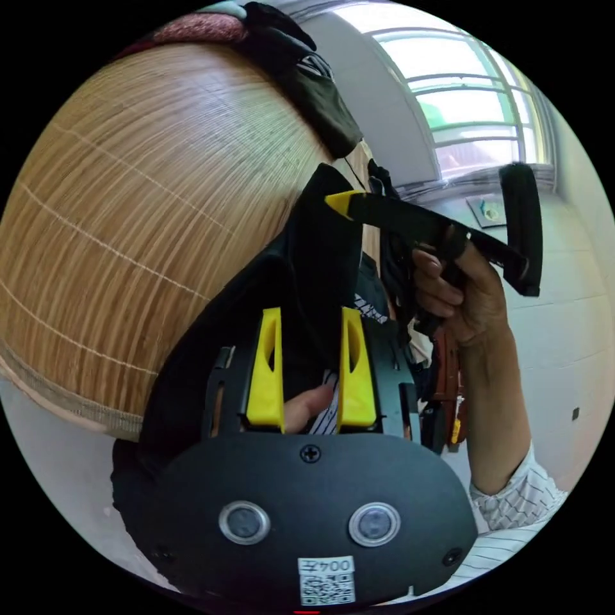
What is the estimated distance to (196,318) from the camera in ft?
0.450

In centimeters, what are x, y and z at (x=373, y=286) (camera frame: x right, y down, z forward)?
(17.1, -7.3, 46.2)

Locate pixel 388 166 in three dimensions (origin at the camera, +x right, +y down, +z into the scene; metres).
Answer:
(1.034, -1.934, 1.767)

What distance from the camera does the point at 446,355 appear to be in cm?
121.0

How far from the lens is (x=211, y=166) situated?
0.490 ft

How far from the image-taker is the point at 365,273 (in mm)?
427

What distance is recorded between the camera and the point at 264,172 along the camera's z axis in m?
0.215

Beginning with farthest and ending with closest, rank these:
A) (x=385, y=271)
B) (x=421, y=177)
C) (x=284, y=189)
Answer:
(x=421, y=177) > (x=385, y=271) > (x=284, y=189)

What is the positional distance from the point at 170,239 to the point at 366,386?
181 mm

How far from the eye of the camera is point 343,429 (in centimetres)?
6.1

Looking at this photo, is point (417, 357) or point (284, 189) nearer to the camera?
point (284, 189)

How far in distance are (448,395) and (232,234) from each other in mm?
1673

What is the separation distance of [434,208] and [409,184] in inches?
19.42

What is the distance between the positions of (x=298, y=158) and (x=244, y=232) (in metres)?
0.252

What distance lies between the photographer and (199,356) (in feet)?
0.425

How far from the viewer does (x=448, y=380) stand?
3.732 feet

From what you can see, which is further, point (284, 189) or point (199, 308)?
point (284, 189)

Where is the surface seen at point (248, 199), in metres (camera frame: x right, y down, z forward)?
(-0.077, -0.142, 0.192)

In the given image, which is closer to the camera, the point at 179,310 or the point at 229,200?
the point at 179,310

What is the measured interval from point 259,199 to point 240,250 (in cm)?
8.6

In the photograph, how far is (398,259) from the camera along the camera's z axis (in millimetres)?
759

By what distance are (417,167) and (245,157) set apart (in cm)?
269.5

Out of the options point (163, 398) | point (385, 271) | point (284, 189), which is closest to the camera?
point (163, 398)
